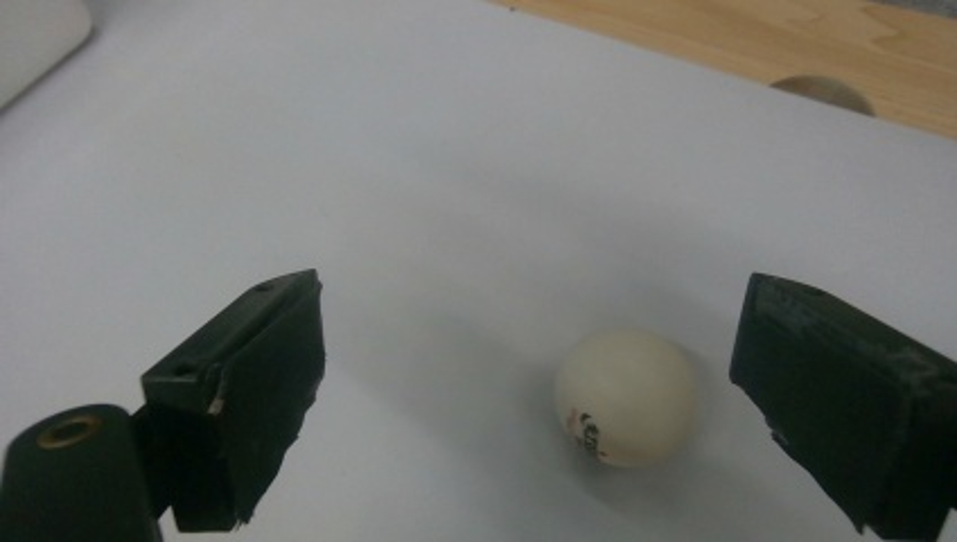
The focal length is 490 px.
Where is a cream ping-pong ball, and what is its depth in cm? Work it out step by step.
Pixel: (626, 400)
Edges: (556, 398), (696, 398)
Size in the image = 696 − 556 = 140 px
True size ≈ 3.7 cm
Distance = focal length × true size / size in the image = 490 × 3.7 / 140 = 12.9 cm
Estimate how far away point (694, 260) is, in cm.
18.2
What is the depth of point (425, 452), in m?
0.165
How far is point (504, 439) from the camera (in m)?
0.164
